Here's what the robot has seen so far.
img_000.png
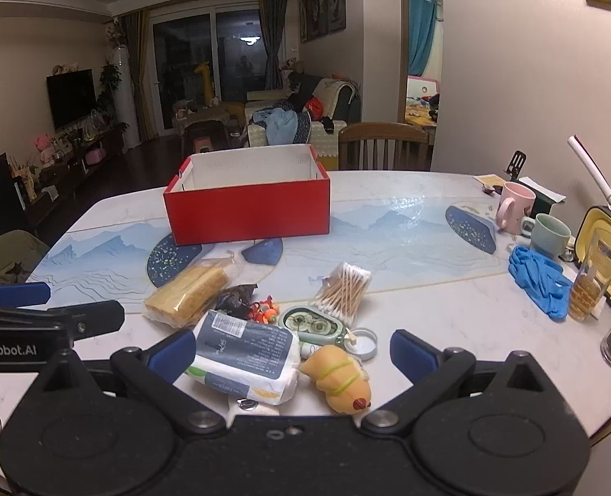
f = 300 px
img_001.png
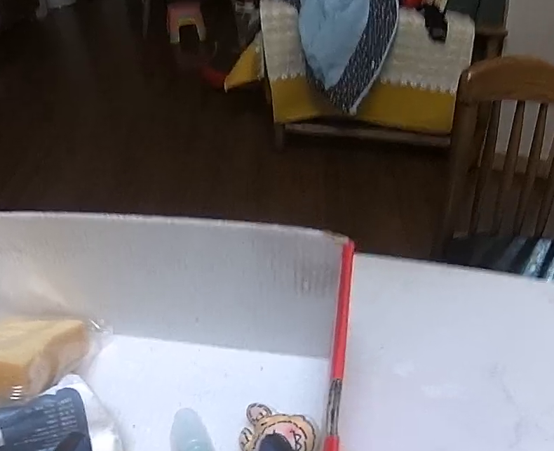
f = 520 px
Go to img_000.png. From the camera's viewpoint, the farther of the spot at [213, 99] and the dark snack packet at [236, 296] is the spot at [213, 99].
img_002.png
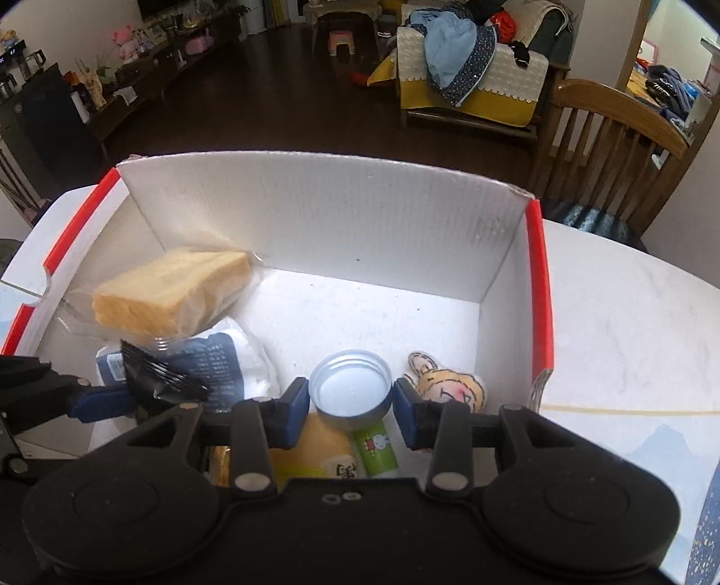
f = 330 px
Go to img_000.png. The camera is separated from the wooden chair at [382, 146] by 136 cm.
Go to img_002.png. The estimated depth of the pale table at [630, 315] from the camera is 23 cm.
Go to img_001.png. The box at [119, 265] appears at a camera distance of 32 cm.
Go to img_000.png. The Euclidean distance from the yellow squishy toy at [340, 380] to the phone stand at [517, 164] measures 78 cm.
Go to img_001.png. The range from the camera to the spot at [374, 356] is 36 cm.
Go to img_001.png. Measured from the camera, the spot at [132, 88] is 244 cm away.
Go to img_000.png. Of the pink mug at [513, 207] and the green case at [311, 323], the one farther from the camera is the pink mug.
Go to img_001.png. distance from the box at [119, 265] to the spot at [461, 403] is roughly 25 cm
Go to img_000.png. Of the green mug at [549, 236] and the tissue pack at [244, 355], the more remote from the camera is the green mug.
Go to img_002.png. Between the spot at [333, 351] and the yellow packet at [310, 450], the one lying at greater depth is the spot at [333, 351].
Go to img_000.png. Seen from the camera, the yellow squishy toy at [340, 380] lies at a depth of 26 cm.
